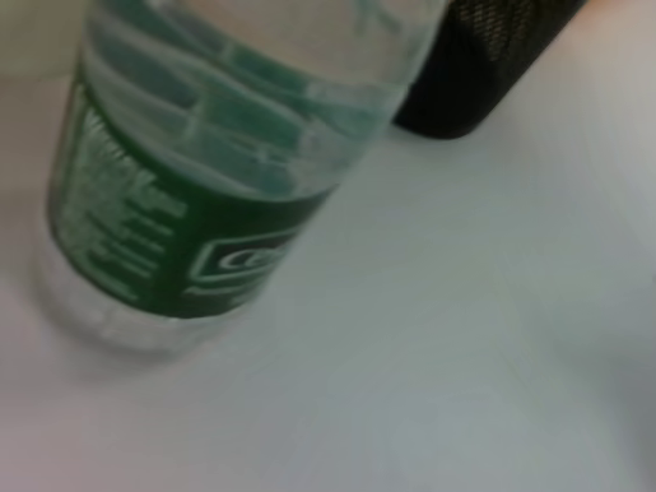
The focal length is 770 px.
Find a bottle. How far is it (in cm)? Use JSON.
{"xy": [190, 166], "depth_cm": 14.3}
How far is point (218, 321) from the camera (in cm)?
20.1
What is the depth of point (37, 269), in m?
0.209
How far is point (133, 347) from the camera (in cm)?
20.3
